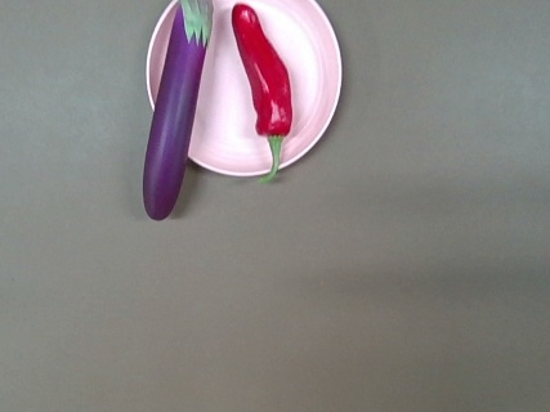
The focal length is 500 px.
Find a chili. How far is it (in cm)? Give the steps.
Position in the image: (263, 66)
Edges: (251, 7), (281, 147)
Size in the image = √((281 - 251)² + (147 - 7)²) = 143 px
Physical size ≈ 13.8 cm
Distance = focal length × physical size / size in the image = 500 × 13.8 / 143 = 48.3 cm
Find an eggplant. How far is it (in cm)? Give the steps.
Position in the image: (173, 111)
Edges: (159, 86), (197, 93)
Size in the image = √((197 - 159)² + (93 - 86)²) = 39 px
Physical size ≈ 3.7 cm
Distance = focal length × physical size / size in the image = 500 × 3.7 / 39 = 47.4 cm
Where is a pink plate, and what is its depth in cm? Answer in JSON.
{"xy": [311, 84], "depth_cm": 52.2}
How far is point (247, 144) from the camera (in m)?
0.539
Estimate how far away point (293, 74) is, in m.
0.522
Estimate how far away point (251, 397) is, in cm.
62.1
